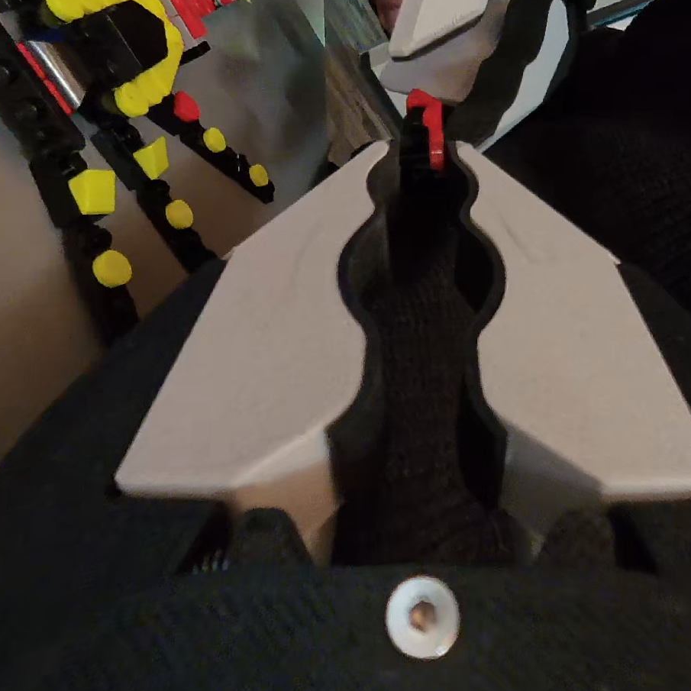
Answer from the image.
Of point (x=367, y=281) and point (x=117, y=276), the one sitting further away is point (x=117, y=276).
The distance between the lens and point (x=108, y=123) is 0.153 m.
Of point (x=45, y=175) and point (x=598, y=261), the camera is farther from point (x=45, y=175).
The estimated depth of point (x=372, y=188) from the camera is 0.111 m.
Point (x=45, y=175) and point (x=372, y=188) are 0.073 m apart.
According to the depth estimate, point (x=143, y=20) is 0.145 m from the camera.
